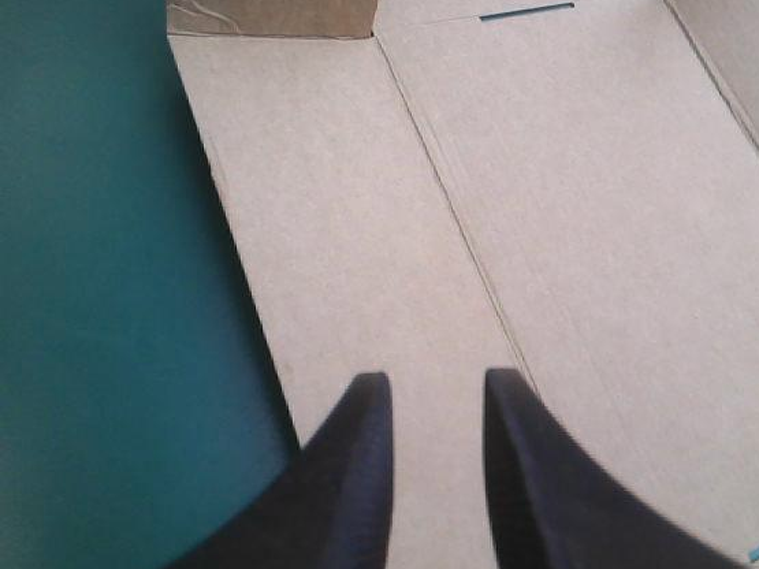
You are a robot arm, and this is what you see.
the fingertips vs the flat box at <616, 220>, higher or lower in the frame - Lower.
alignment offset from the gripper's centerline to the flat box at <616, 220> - 0.087 m to the right / 0.032 m down.
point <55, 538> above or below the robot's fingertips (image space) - Below.
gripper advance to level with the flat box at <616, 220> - 0.201 m.
